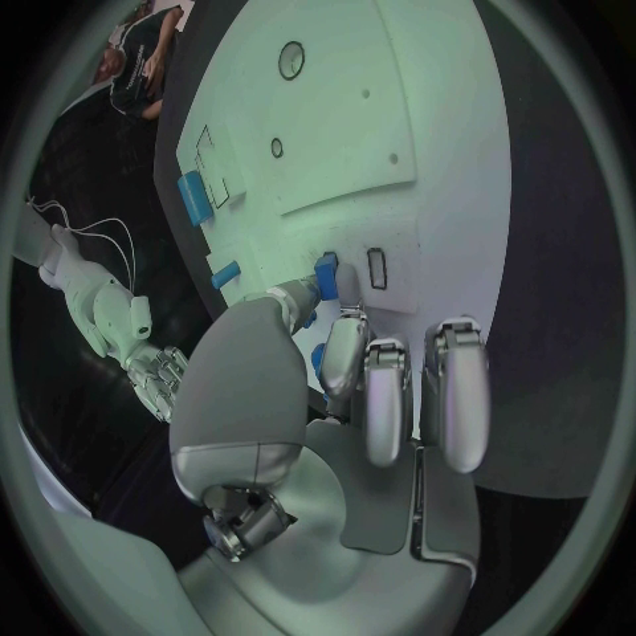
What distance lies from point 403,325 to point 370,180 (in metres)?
0.09

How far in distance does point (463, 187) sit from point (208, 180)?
9.38 inches

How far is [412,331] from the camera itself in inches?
5.06

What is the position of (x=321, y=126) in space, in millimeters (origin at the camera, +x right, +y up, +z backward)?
(0, 92, -85)

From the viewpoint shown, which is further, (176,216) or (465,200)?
(176,216)

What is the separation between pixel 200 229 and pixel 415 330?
1.190 feet

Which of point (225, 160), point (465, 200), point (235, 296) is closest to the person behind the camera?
point (465, 200)

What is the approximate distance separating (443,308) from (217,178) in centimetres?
22.0

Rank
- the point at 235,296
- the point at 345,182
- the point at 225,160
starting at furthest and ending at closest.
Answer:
the point at 235,296 → the point at 225,160 → the point at 345,182

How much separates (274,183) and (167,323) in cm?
98.0

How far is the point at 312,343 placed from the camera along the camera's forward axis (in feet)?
0.75

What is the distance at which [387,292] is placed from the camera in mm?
119

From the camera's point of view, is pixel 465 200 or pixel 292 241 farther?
pixel 292 241

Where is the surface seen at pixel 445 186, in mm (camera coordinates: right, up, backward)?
(65, 55, -71)

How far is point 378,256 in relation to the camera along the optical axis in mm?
109

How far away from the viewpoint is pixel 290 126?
0.307 feet

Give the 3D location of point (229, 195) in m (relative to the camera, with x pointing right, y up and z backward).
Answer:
(-0.089, 0.096, -0.147)

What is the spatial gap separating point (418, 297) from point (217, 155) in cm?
20.2

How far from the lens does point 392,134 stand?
0.07 metres

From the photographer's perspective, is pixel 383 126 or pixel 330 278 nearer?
pixel 383 126

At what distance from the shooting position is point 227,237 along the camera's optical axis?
8.92 inches

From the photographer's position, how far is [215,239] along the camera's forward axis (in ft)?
0.82

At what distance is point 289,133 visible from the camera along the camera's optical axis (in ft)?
0.32
